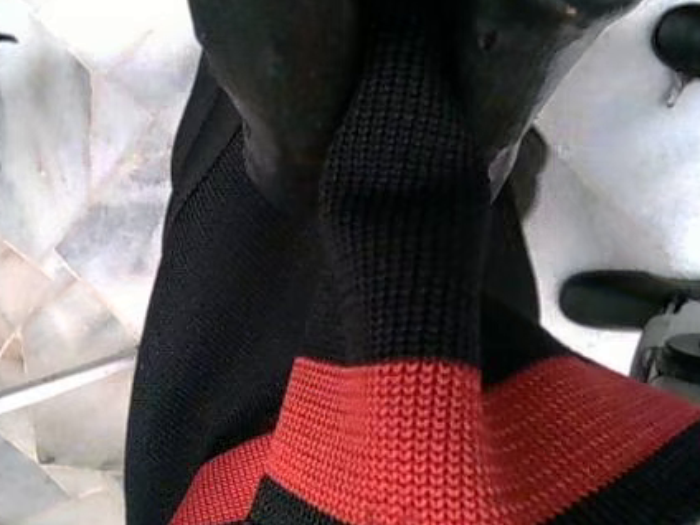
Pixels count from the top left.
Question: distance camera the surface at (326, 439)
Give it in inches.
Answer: 2.6in

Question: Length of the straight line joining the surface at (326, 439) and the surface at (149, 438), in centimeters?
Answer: 8.5cm

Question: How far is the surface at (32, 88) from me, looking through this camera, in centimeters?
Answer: 90.5cm

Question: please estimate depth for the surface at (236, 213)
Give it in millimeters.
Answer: 116mm

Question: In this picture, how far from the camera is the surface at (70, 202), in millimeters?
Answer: 951mm

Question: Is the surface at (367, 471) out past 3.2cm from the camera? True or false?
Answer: true

